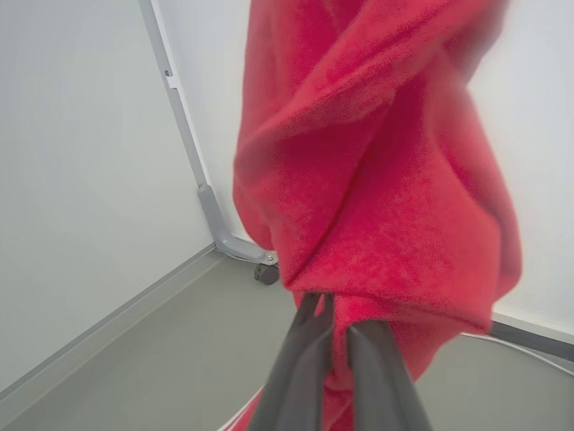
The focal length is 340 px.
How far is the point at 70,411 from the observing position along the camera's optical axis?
675 mm

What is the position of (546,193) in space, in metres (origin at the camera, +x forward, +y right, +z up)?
(0.471, 0.392, 0.035)

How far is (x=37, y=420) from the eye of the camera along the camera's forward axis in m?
0.671

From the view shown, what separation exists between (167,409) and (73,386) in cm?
23.2

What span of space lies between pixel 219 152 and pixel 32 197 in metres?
0.380

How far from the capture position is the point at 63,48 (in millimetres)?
653

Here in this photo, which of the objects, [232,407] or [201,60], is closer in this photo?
[232,407]

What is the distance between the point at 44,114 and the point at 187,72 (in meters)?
0.292

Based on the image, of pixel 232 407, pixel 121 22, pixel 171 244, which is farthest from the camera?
pixel 171 244

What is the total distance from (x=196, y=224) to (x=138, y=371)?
15.01 inches

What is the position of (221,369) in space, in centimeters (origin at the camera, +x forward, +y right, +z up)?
(69.9, -13.3, -31.5)

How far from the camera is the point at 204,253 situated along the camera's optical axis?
994 millimetres

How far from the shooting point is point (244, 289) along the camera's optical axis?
0.911 m

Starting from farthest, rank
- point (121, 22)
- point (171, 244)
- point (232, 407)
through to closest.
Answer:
point (171, 244) > point (121, 22) > point (232, 407)

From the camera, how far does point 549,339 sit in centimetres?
56.8

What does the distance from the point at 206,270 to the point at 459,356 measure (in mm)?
700

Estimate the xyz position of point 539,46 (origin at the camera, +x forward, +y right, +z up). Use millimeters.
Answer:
(403, 319, 217)

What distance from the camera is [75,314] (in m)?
0.758

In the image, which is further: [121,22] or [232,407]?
[121,22]

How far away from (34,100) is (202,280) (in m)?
0.541

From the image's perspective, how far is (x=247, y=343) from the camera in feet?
2.452

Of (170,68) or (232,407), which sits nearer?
(232,407)

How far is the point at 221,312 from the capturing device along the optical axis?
2.801 feet
